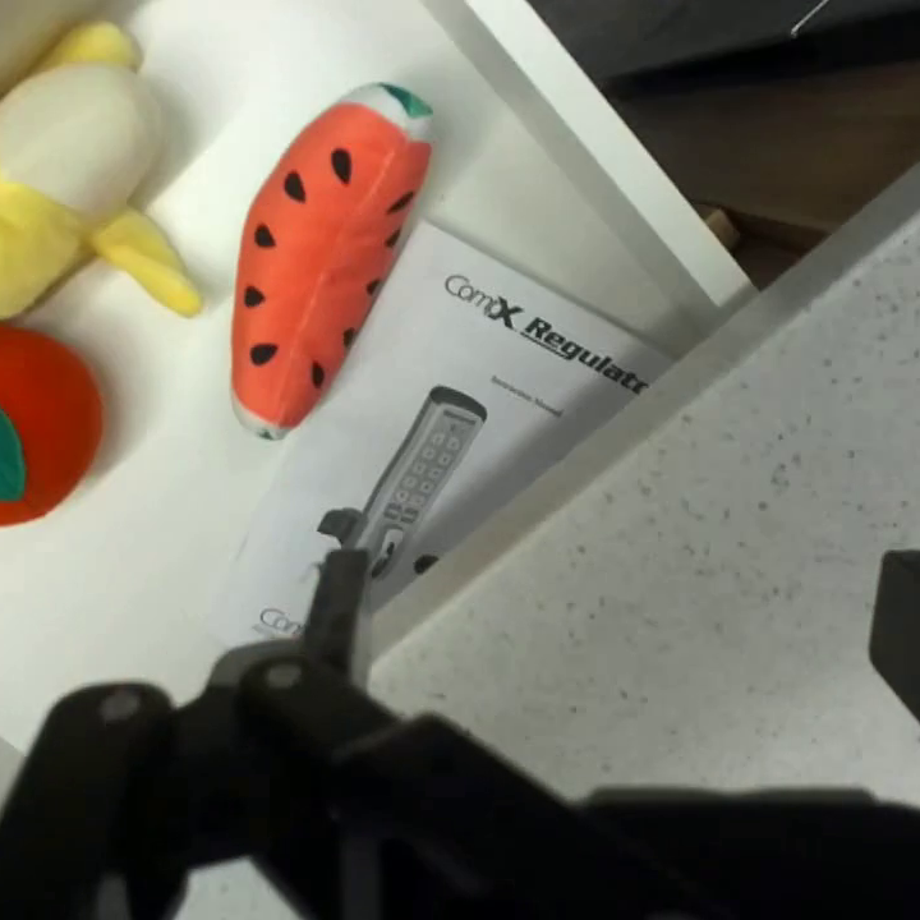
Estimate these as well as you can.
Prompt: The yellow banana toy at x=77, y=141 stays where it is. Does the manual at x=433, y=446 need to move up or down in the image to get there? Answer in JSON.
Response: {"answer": "up"}

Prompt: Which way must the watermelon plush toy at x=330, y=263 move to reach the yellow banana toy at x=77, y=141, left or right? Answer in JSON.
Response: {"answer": "left"}

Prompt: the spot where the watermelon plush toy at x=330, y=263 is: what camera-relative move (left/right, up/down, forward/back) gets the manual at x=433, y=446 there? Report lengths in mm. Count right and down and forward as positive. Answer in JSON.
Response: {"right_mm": -36, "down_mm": -63, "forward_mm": -69}

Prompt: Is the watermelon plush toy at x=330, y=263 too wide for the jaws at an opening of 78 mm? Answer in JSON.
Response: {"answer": false}

